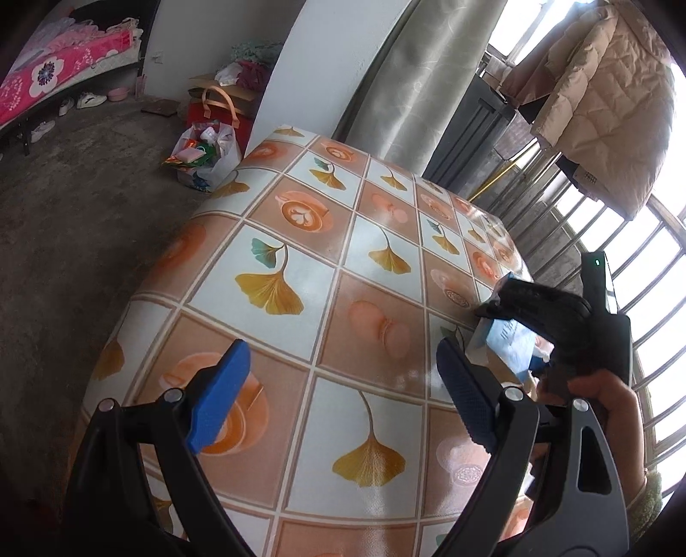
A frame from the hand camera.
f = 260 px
**Which one is closer to the lens, the surface at [243, 169] or the tablecloth at pixel [299, 256], in this image? Use a full sentence. It may not be in the frame, in which case answer null.**
Of the surface at [243, 169] and the tablecloth at pixel [299, 256], the shallower in depth is the tablecloth at pixel [299, 256].

**Point to the red tote, then give the depth in cm. It may not be in the frame, in which case answer null.**
[218, 114], 83.0 cm

